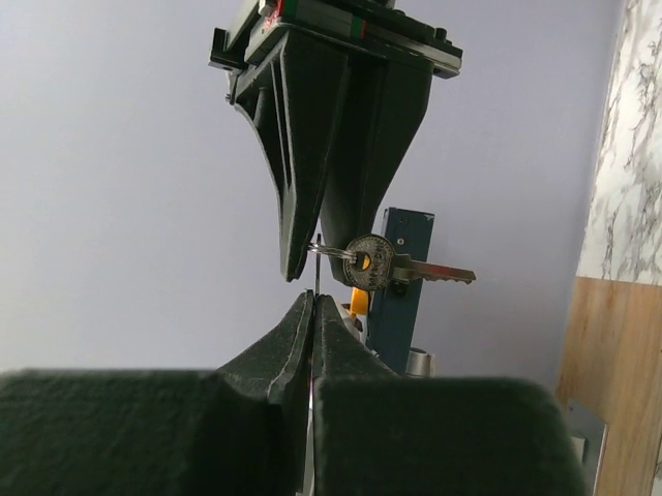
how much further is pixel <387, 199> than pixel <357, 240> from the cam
21.1 inches.
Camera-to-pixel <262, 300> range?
27.8 inches.
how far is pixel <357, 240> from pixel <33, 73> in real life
35.2 inches.
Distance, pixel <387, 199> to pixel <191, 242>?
13.8 inches.
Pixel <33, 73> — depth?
29.6 inches.
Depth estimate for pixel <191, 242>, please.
28.3 inches.
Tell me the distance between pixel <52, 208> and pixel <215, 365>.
16.6 inches.
